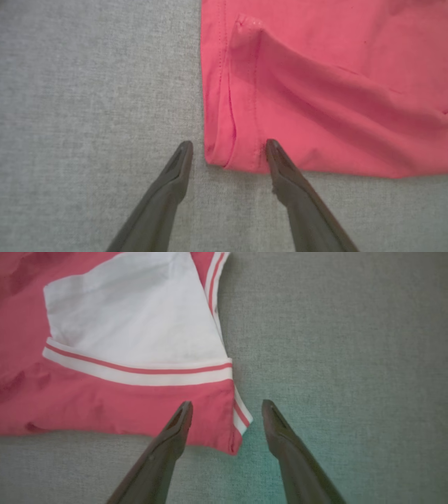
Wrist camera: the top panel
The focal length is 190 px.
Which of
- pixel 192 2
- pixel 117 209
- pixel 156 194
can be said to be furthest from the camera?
pixel 192 2

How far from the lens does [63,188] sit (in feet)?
0.305

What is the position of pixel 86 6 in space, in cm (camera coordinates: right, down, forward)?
(-8.1, -7.1, 11.1)

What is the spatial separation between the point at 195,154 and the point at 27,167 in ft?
0.273

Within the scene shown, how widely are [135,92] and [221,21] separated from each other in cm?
7.3

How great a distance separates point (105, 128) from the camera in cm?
10.1

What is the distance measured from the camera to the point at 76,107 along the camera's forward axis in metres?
0.100

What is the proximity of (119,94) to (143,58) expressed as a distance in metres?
0.025

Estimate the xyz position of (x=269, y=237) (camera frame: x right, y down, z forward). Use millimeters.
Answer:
(28, 69, 114)

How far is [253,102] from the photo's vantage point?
0.116 metres

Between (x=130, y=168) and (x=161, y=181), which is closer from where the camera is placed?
(x=161, y=181)

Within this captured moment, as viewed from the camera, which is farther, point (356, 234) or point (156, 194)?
point (356, 234)

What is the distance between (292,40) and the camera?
0.136 metres

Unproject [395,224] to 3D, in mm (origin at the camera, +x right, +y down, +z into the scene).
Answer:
(137, 78, 139)

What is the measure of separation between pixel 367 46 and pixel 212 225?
0.181 m

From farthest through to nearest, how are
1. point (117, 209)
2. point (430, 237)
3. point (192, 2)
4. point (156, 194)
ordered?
point (430, 237), point (192, 2), point (117, 209), point (156, 194)

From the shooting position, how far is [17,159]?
90mm

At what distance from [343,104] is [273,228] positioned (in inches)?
3.59

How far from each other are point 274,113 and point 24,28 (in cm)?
15.1

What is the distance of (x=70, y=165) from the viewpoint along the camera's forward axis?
0.095 metres

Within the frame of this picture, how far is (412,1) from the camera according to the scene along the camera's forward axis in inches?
7.14

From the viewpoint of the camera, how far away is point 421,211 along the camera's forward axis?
0.486ft

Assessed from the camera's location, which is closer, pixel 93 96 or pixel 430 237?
pixel 93 96
